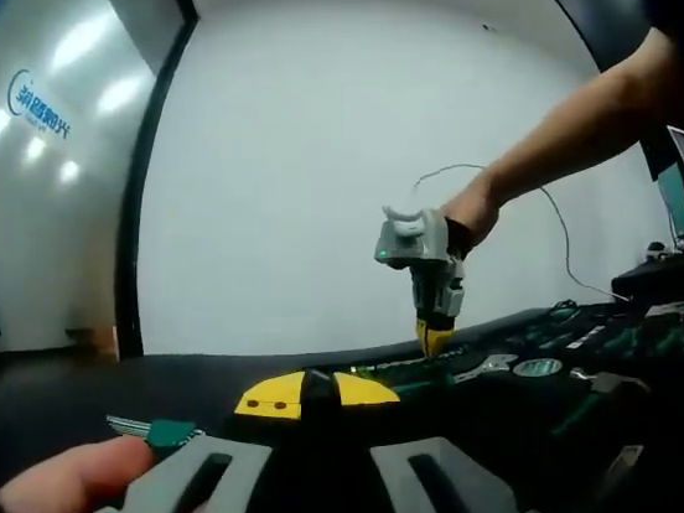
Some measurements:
The camera's distance to the spot at pixel (221, 214) comes out to 0.635 m.
The camera is separated from the spot at pixel (131, 382) by 0.298 m.
The distance between the lens and the spot at pixel (436, 175) is 0.711 m.
Along the camera's viewing axis, the spot at pixel (294, 233) is 0.647 m out.
In camera coordinates, the spot at pixel (191, 195) has a depth of 0.636 m.
The distance between the lens and the spot at pixel (445, 200) is 0.702 m.
